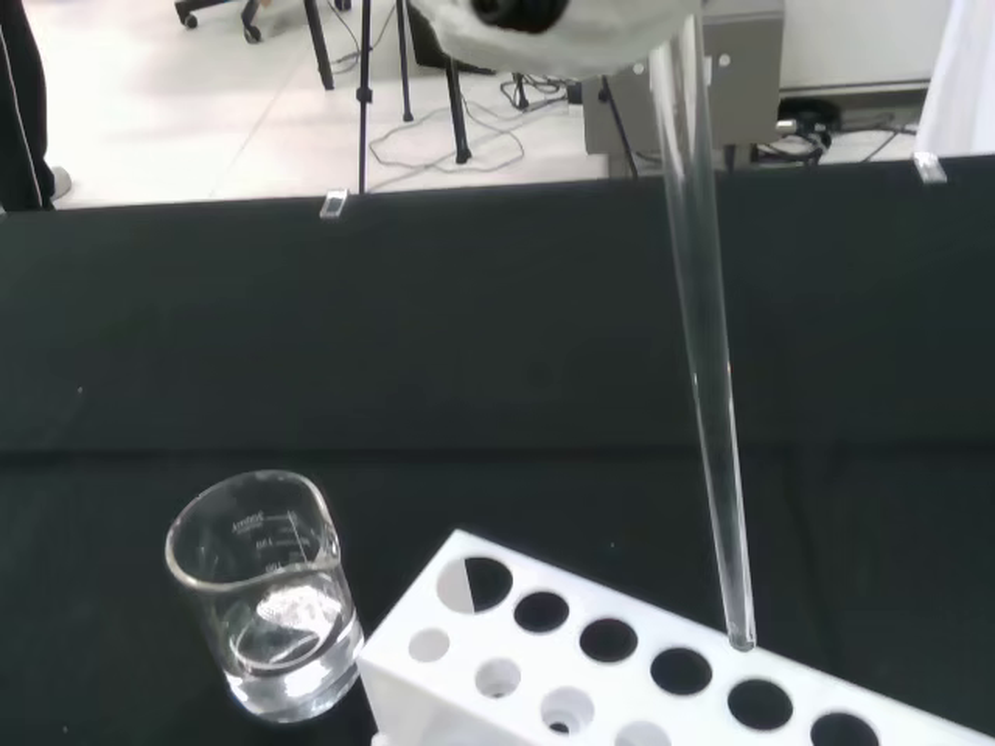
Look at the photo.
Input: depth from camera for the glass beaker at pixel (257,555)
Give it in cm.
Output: 45.5 centimeters
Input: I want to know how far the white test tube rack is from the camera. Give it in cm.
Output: 35.0 centimeters
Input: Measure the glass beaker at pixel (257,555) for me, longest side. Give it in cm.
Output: 11.4 centimeters
